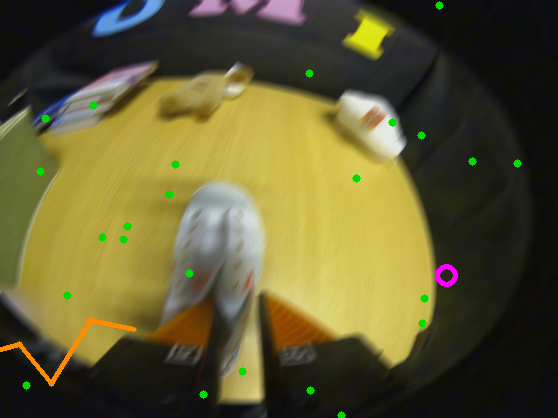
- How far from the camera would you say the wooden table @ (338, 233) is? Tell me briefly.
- Around 0.258 m.
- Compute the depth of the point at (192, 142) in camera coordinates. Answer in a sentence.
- The depth is 0.282 m.
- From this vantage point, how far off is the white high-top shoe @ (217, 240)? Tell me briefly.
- Around 0.145 m.
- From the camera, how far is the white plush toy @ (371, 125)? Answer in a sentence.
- The white plush toy @ (371, 125) sits about 0.331 m away.
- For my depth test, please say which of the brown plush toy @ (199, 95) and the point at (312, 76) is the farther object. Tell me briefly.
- Looks like the point at (312, 76).
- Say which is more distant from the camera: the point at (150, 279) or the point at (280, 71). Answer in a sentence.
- I'd go with the point at (280, 71).
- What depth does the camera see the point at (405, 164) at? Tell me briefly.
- 0.451 m.
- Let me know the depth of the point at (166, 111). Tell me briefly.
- Roughly 0.279 m from the viewpoint.
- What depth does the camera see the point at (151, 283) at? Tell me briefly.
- Roughly 0.162 m.
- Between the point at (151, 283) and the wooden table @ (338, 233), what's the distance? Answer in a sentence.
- I'd say 0.239 m.
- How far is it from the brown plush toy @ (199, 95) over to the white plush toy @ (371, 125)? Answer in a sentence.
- They're about 0.333 m apart.
